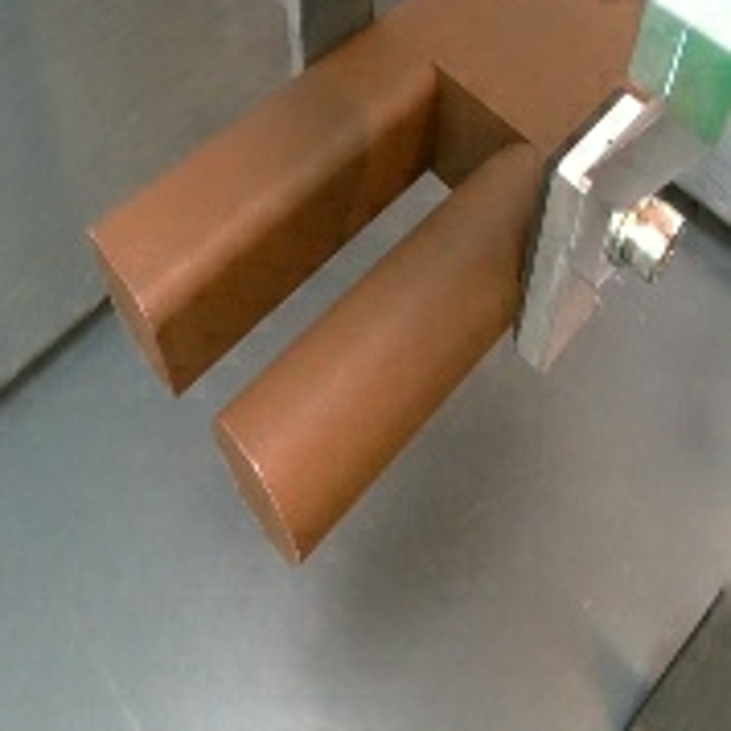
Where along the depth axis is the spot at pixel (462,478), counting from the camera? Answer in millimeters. Approximately 223 mm.
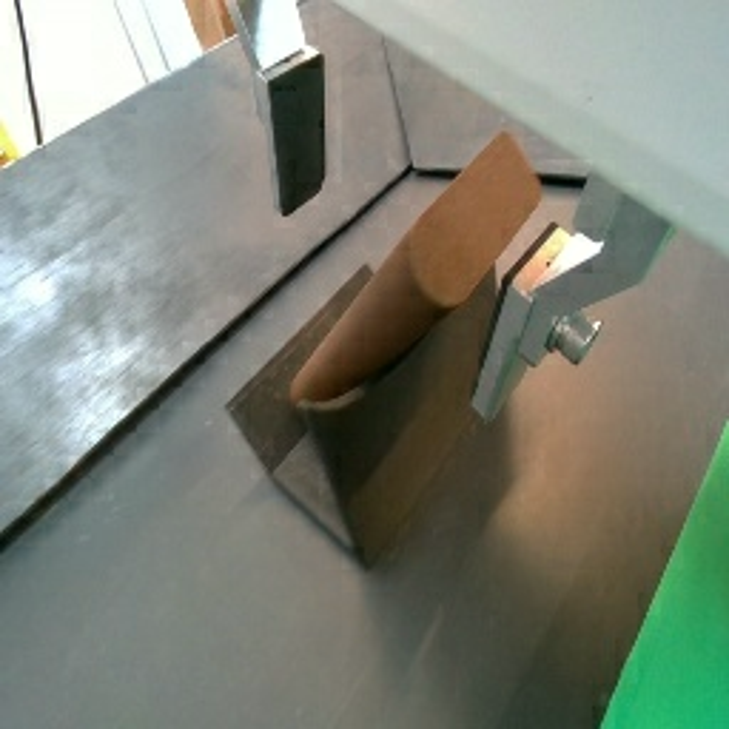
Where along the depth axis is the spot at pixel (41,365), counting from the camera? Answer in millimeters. Approximately 331 mm.
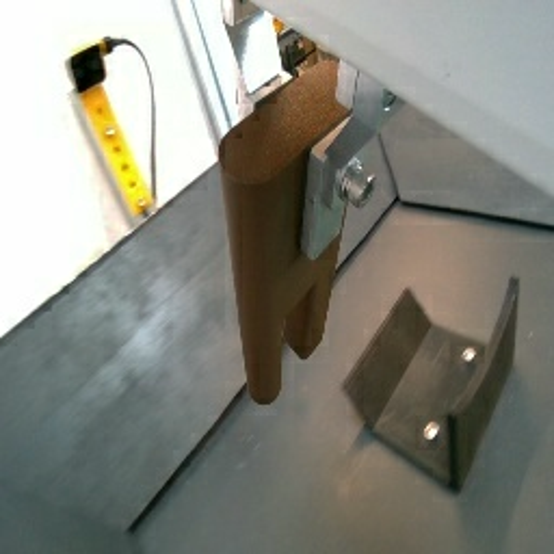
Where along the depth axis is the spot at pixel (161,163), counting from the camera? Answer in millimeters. Approximately 540 mm.
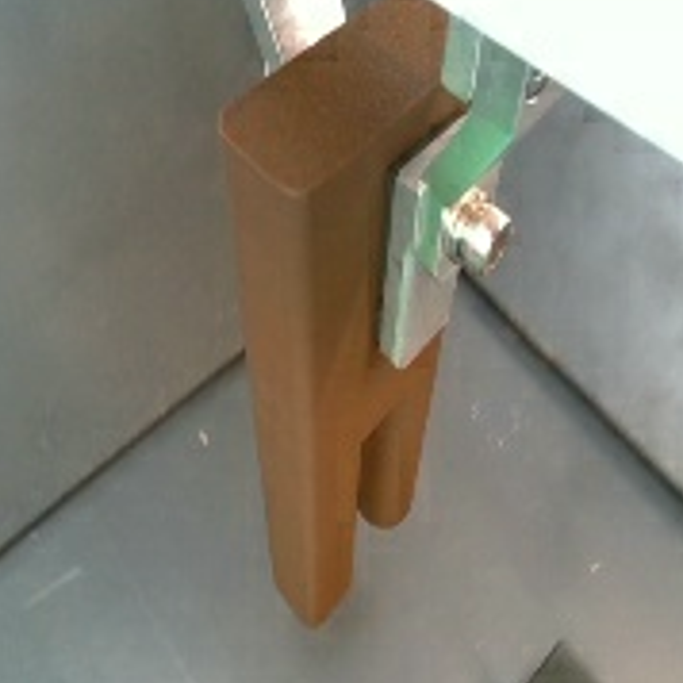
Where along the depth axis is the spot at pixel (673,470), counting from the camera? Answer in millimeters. Approximately 338 mm.
